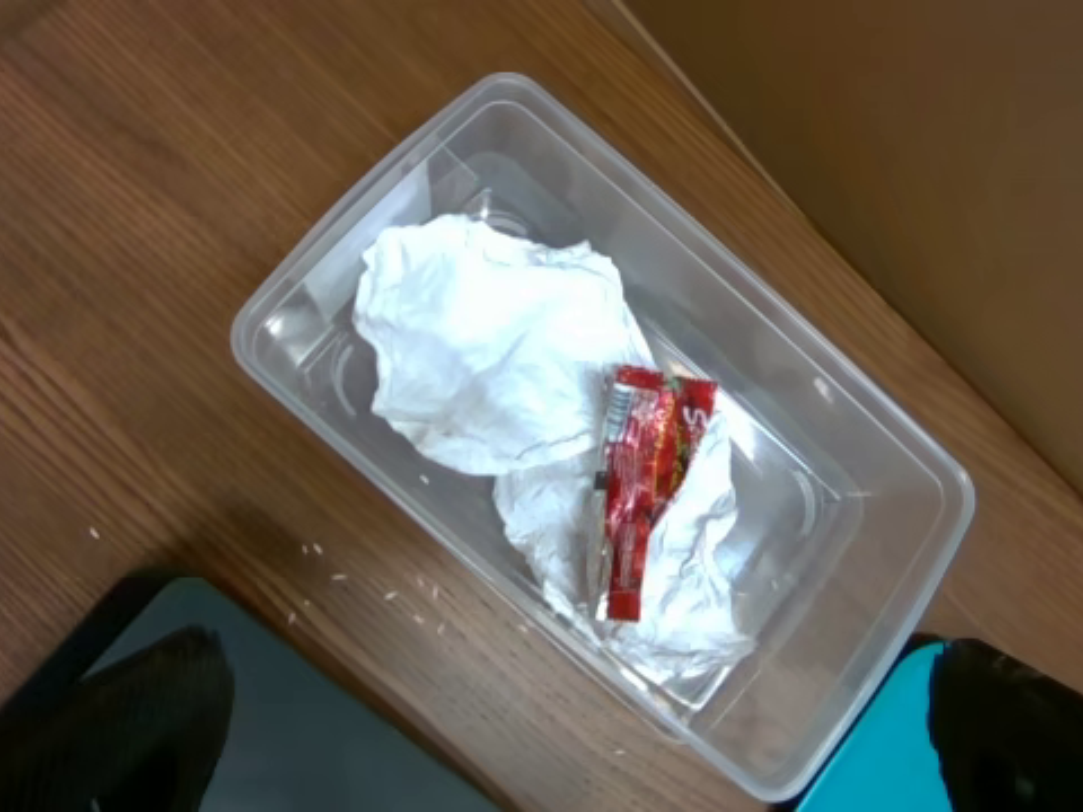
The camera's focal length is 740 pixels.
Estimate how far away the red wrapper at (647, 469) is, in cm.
39.7
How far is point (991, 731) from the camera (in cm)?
8.3
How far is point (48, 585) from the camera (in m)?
0.359
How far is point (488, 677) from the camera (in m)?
0.397
